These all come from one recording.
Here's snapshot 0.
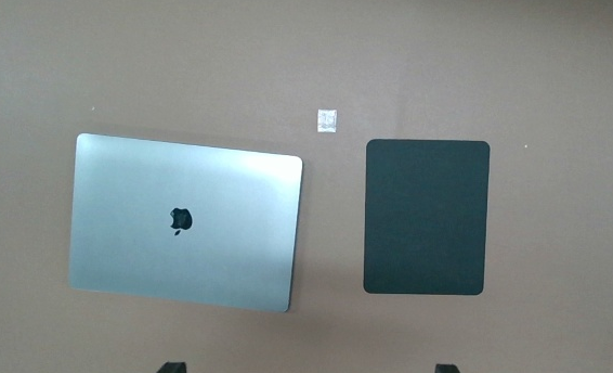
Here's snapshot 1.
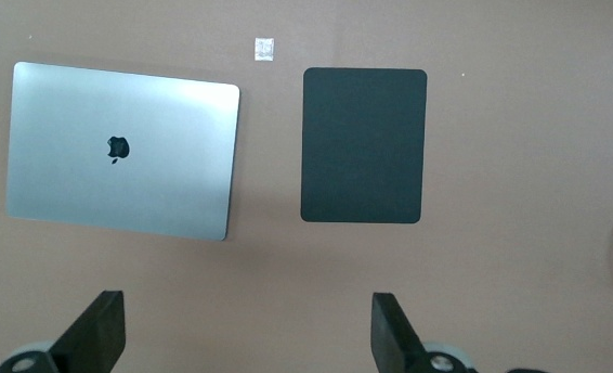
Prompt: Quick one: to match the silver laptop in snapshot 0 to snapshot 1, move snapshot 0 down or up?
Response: up

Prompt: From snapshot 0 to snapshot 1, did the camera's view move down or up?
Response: down

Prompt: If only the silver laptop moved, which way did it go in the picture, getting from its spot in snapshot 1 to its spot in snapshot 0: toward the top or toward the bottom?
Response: toward the bottom

